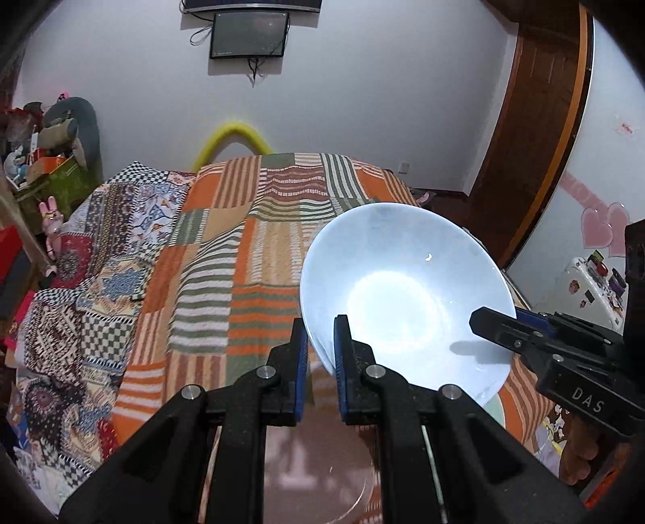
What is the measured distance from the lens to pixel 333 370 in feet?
0.34

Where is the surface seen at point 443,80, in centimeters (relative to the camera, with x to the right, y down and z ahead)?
(88.1, -132.4, 130.8)

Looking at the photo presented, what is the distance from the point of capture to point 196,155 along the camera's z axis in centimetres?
126.6

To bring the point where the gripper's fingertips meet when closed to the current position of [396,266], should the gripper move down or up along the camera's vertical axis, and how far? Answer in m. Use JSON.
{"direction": "up", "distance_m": 0.030}

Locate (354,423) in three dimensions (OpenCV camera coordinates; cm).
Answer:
(1.0, 5.1, 6.5)

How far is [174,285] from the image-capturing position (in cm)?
40.2

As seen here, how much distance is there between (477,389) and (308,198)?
1.860 feet

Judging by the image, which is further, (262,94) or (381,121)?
(381,121)

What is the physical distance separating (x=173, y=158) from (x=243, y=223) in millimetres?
1177

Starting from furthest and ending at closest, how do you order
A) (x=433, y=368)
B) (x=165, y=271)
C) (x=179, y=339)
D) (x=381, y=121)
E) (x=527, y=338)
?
(x=381, y=121) → (x=165, y=271) → (x=179, y=339) → (x=433, y=368) → (x=527, y=338)

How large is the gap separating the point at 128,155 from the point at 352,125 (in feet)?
4.78

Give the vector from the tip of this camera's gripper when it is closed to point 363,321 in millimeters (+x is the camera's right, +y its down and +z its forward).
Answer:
(27, 6, 30)

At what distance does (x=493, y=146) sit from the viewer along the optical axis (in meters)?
1.67

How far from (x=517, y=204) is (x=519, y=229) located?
71.4 centimetres

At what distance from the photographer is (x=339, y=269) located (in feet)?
0.52

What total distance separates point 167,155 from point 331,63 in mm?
1117

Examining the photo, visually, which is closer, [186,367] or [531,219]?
[186,367]

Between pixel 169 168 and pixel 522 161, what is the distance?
2.59 m

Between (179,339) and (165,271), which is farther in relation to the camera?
(165,271)

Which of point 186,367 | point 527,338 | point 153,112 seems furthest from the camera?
point 153,112

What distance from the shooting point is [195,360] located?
274 millimetres

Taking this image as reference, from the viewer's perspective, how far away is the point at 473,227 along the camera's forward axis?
81.11 inches

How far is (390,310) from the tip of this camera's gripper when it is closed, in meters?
0.06

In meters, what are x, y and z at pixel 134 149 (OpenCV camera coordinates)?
(-1.143, -0.672, 1.055)

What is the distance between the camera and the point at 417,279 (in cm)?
18.3

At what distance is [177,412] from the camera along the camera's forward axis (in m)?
0.05

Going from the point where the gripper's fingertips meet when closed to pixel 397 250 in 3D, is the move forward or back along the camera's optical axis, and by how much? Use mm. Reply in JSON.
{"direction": "forward", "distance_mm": 51}
